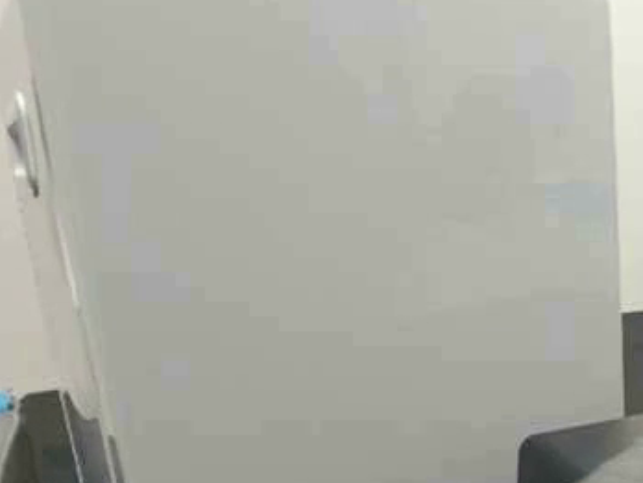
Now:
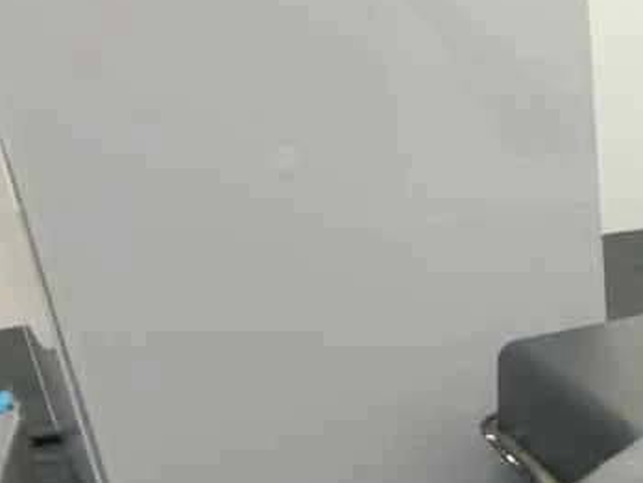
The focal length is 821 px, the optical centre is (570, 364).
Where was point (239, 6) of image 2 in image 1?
[294, 123]
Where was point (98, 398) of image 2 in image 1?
out of view
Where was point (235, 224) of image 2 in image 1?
[277, 320]
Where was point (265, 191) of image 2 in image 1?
[307, 289]
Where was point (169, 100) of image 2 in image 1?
[224, 207]
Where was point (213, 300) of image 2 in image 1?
[251, 390]
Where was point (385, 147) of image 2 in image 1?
[420, 248]
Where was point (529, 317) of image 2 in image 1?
[549, 408]
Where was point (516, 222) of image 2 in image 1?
[540, 319]
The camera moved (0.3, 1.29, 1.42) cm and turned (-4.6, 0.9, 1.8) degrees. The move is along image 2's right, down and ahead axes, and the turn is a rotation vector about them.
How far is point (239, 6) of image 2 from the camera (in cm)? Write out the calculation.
Same point in image 1: (294, 123)
Lens distortion: too large to triangulate
Estimated depth ≈ 31.4 cm
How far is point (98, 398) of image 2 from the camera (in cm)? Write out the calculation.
Same point in image 1: out of view, so can't triangulate
Estimated depth ≈ 31.7 cm
